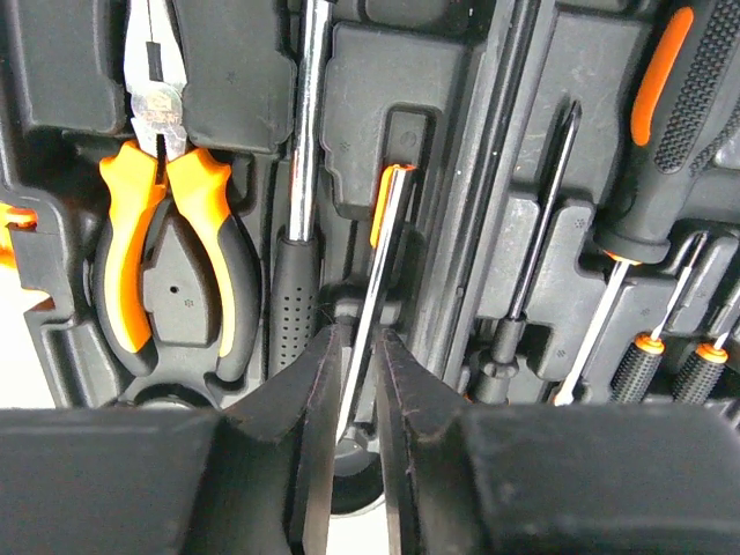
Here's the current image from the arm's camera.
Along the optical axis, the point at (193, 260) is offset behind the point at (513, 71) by 0.037 meters.
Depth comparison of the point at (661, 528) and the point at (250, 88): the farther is the point at (250, 88).
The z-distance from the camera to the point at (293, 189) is 0.158 meters.
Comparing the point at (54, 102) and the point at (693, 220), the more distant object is the point at (693, 220).
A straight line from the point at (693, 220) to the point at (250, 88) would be 0.173 meters long.
